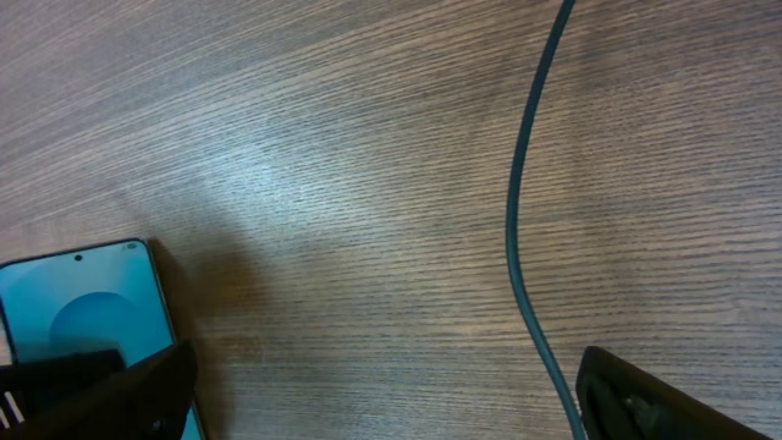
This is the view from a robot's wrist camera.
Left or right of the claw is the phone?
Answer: That's left.
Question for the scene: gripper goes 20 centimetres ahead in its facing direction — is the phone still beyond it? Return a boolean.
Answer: False
